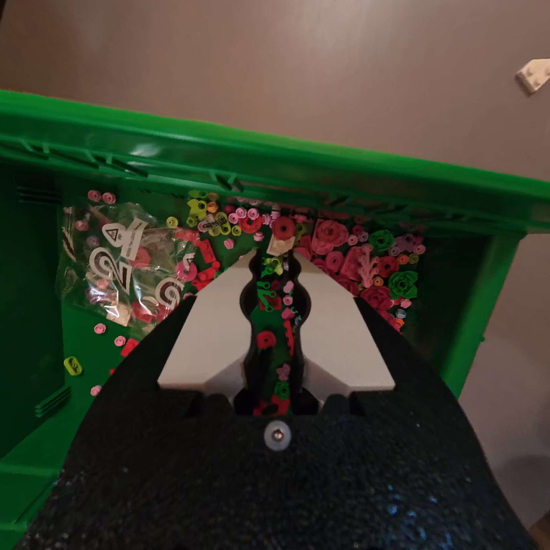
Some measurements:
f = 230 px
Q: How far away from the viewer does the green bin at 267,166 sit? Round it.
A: 7 centimetres.
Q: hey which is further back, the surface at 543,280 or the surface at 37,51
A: The surface at 543,280.
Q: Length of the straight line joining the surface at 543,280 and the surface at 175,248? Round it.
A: 27 centimetres.
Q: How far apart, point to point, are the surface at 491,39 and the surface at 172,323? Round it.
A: 24 centimetres.
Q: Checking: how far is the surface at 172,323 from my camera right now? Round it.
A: 8 centimetres.
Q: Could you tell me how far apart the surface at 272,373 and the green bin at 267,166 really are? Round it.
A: 16 centimetres.
